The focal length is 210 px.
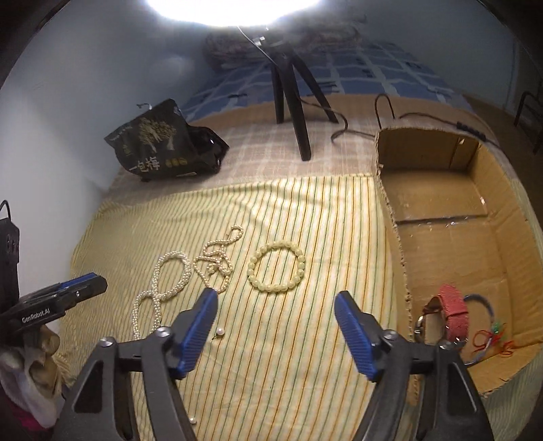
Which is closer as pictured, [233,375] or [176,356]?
[176,356]

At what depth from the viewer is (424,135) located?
17.6cm

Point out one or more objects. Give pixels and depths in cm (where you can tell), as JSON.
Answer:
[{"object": "thin pearl strand", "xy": [217, 260]}, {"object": "cardboard box", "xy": [475, 190]}, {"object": "loose pearl earring", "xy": [220, 332], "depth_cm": 19.3}, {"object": "pale green bead bracelet", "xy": [277, 266]}, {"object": "red watch strap", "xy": [453, 317]}]

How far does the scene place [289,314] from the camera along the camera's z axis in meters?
0.19

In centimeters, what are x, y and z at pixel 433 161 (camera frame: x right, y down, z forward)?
(20.7, -9.6, 19.8)

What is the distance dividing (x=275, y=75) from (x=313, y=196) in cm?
20.5

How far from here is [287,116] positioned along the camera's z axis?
1.185 feet

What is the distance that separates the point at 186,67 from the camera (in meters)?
0.65

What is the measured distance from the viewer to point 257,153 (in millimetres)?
323

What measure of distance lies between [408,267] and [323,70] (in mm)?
675

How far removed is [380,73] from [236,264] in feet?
2.26

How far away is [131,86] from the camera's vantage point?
0.44 metres

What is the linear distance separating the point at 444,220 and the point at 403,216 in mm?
55

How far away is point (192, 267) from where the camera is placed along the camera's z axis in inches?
9.78

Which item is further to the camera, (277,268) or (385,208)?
(277,268)

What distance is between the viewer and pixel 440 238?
169mm

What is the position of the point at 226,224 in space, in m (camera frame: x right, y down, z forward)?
(-0.059, -0.014, 0.261)

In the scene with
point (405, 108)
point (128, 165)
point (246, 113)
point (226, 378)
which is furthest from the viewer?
point (246, 113)
